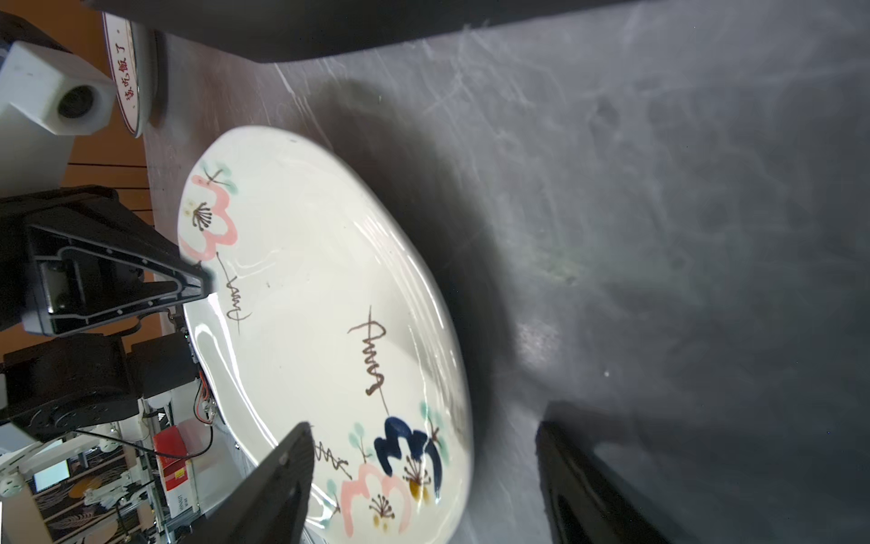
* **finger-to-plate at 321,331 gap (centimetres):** 8.5
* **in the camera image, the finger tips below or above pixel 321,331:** below
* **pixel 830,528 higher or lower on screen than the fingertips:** lower
